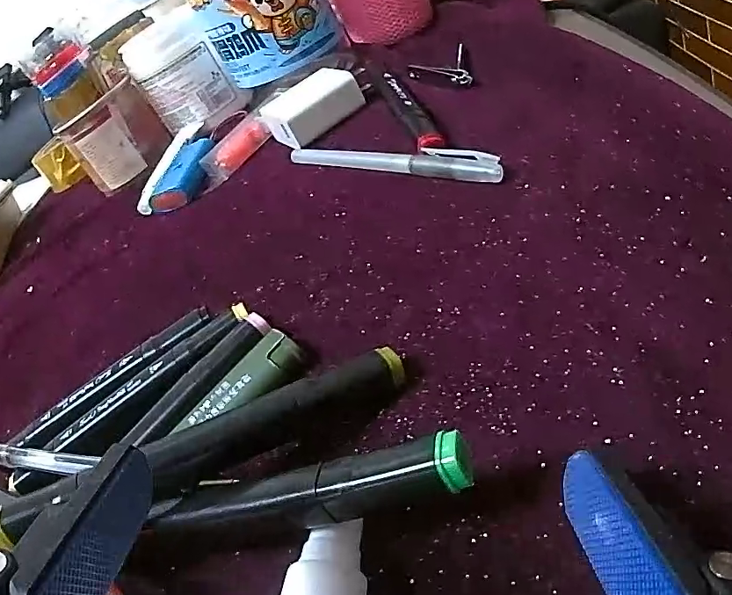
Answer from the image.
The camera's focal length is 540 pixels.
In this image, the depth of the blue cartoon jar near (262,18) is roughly 13.7 inches.
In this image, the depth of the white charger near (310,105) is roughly 12.7 inches.
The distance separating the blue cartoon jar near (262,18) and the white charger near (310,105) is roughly 3.7 inches.
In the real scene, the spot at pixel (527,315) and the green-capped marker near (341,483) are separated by 3.3 inches, point to point.
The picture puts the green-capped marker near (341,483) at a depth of 5.5 inches.
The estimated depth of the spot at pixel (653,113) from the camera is 7.2 inches.
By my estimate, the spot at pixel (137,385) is 8.3 inches from the camera.
